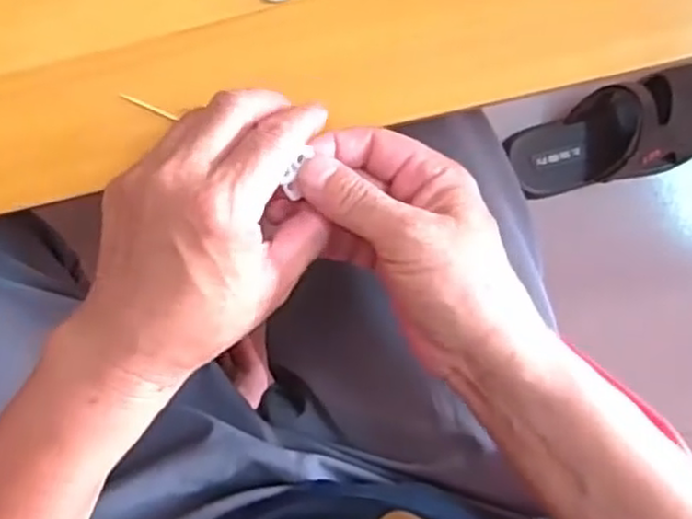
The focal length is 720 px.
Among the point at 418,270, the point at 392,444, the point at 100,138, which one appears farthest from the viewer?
the point at 392,444

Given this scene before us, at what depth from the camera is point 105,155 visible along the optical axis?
0.382m

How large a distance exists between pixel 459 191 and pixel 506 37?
9.7 centimetres

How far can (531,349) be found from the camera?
1.046 ft

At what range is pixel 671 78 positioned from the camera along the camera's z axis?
795 millimetres

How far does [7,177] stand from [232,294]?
0.171 m

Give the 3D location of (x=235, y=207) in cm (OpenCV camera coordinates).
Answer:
(-4.6, -2.2, 29.0)

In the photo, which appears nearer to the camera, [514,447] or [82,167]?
[514,447]

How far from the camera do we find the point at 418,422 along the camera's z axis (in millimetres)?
452

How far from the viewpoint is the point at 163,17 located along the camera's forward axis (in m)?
0.372

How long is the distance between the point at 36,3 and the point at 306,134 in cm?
18.0

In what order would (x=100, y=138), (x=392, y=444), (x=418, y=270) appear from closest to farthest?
(x=418, y=270) → (x=100, y=138) → (x=392, y=444)

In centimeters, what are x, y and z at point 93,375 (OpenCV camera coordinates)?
(-10.9, 4.9, 30.8)

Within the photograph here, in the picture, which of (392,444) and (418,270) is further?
(392,444)

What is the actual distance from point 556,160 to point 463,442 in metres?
0.482

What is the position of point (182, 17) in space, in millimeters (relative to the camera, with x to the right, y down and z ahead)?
(-89, -131, 371)

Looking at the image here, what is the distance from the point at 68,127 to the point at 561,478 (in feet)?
0.975

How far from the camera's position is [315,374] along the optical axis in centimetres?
48.7

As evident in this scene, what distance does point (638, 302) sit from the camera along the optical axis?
1006 mm

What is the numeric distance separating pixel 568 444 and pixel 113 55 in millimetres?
292

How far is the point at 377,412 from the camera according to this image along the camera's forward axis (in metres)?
0.462

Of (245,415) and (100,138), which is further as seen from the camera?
(245,415)

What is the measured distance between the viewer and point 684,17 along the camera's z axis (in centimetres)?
36.0
